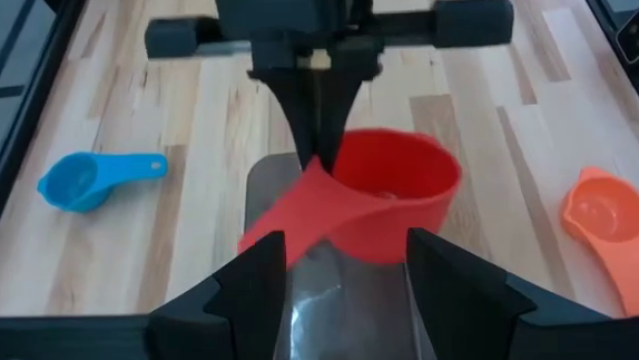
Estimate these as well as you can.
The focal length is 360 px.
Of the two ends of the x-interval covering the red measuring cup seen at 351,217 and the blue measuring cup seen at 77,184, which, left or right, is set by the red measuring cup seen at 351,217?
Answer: right
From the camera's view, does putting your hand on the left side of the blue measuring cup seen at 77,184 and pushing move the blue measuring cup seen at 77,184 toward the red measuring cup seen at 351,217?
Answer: yes
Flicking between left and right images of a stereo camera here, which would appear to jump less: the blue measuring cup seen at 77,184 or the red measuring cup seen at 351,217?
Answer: the blue measuring cup
